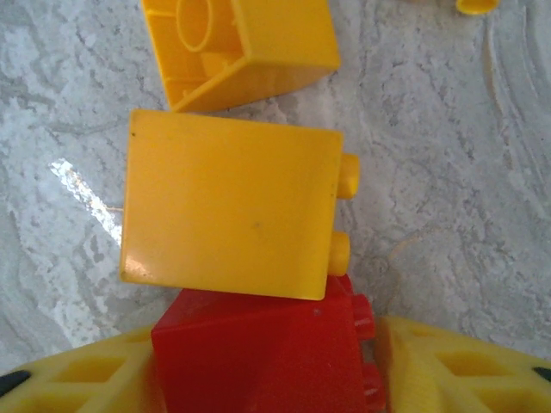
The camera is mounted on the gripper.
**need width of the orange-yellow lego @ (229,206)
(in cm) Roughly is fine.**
The orange-yellow lego @ (229,206): about 4 centimetres.

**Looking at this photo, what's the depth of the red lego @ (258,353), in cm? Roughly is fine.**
The depth is 6 centimetres.

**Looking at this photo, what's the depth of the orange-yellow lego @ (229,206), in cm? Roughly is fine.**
It's about 6 centimetres away.

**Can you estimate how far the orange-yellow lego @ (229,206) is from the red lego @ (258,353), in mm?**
~28 millimetres

